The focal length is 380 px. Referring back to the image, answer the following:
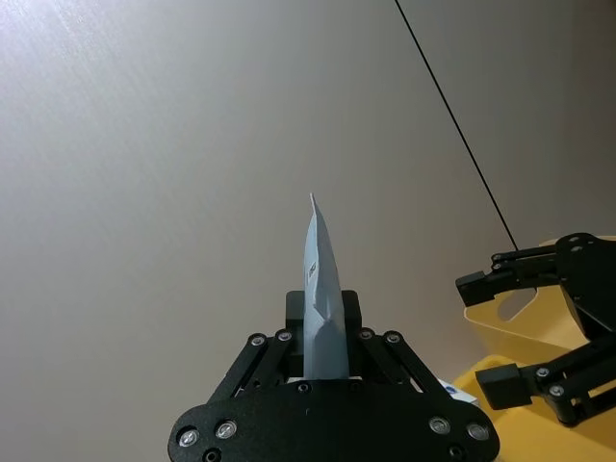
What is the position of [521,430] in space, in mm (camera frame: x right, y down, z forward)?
(243, 224, 425)

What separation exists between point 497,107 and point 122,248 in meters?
0.553

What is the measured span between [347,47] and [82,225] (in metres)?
0.382

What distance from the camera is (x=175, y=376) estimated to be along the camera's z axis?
1.326 ft

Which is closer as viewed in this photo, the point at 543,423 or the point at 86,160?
the point at 86,160

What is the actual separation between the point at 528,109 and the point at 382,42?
27.0cm

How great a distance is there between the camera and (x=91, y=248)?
382 millimetres

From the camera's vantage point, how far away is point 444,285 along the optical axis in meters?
0.530

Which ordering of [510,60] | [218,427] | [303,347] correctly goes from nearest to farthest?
[218,427] < [303,347] < [510,60]

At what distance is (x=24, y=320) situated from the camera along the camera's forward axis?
36.1cm

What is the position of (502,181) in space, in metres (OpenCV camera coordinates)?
(0.298, -0.078, 0.572)

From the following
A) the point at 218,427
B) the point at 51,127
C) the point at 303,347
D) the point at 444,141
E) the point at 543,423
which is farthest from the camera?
the point at 444,141

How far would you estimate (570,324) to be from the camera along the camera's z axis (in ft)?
1.741

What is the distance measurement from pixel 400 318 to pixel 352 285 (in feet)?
0.279

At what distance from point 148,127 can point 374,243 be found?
302mm

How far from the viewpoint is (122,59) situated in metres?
0.399

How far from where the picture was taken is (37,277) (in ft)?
1.198

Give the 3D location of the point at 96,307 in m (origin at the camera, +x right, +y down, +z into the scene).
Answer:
(-0.214, 0.076, 0.382)

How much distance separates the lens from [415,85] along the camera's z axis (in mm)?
524

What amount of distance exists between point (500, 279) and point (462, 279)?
2.2cm

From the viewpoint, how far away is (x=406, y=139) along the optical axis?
1.695 ft

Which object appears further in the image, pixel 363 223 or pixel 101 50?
pixel 363 223

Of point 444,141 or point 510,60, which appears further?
point 510,60
